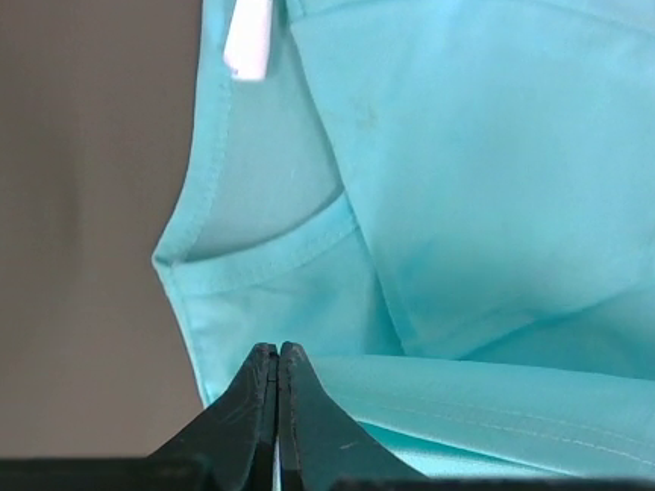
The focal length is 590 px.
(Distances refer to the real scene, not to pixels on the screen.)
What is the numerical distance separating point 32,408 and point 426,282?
0.174 m

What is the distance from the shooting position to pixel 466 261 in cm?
23.0

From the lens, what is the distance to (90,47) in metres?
0.208

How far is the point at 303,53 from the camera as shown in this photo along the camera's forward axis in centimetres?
20.5

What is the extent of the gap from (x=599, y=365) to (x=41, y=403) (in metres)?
0.232

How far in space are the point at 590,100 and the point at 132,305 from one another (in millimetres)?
185

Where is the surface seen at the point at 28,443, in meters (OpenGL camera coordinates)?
(-0.131, -0.087, -0.244)

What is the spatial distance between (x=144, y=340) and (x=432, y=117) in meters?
0.141

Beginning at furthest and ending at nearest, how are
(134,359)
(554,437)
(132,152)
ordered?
(134,359), (132,152), (554,437)

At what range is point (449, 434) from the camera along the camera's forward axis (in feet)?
0.621

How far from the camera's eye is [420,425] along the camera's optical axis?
0.189 metres

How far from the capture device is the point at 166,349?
238mm

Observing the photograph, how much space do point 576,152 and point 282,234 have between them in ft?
0.357

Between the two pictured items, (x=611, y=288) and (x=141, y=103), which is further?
(x=611, y=288)

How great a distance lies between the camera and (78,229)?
0.732 feet

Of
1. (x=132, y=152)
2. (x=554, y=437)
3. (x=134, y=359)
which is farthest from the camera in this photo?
(x=134, y=359)

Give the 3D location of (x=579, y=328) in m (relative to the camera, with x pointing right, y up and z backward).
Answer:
(0.100, -0.033, -0.242)

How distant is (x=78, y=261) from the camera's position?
226 mm

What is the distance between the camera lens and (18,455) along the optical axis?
9.64 inches

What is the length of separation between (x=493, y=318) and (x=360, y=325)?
53 millimetres

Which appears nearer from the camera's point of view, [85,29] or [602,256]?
[85,29]

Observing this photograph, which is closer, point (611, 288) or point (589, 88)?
point (589, 88)

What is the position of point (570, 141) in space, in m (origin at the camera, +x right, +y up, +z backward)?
(0.085, 0.036, -0.219)
